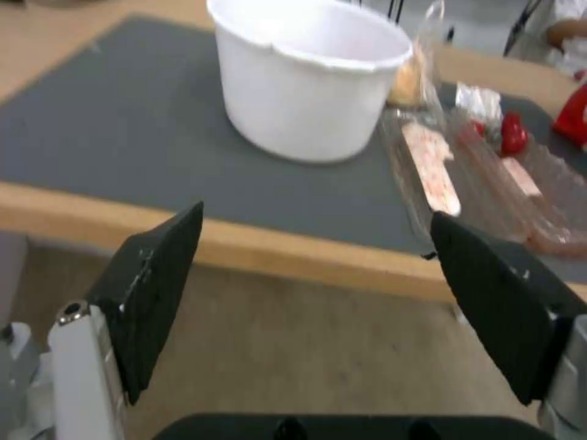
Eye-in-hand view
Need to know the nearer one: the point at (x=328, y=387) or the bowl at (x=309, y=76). the bowl at (x=309, y=76)
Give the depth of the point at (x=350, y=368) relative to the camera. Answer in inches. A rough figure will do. 39 in
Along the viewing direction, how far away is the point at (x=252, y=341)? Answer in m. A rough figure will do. 1.02 m
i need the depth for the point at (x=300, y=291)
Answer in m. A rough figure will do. 1.19 m
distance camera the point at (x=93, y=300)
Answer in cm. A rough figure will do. 8 cm
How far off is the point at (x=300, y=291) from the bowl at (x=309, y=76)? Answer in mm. 983 mm
